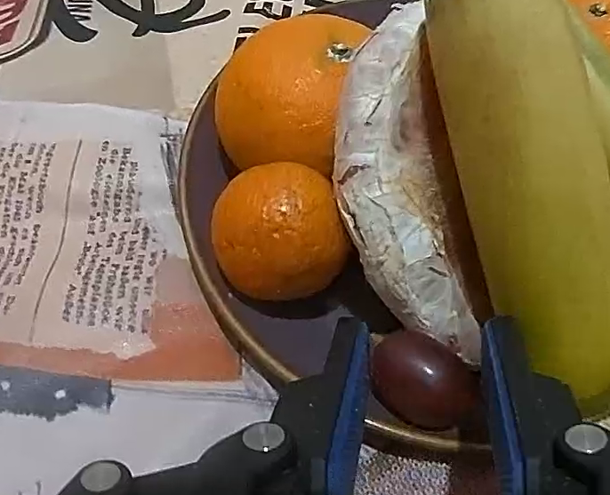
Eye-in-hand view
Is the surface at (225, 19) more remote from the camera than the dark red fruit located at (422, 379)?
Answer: yes
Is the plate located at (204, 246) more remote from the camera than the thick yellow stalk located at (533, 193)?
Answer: yes
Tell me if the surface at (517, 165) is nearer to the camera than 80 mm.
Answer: no
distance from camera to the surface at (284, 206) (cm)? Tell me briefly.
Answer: From where the picture was taken, the surface at (284, 206) is about 13 cm away.
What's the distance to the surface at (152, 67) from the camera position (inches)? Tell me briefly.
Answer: The camera sees the surface at (152, 67) at a depth of 8 in.
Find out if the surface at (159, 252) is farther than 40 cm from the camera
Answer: no
